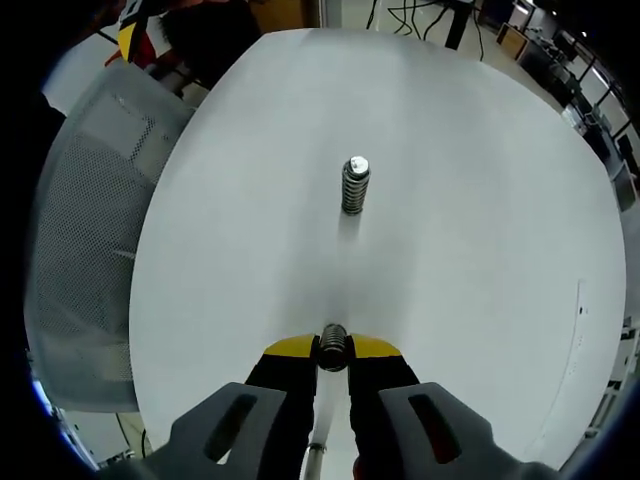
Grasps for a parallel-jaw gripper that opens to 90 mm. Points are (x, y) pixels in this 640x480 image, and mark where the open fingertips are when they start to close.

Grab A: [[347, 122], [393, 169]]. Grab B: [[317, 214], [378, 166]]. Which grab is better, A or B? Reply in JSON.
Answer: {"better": "B", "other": "misses"}

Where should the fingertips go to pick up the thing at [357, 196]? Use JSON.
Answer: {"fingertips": [[331, 162], [378, 225]]}

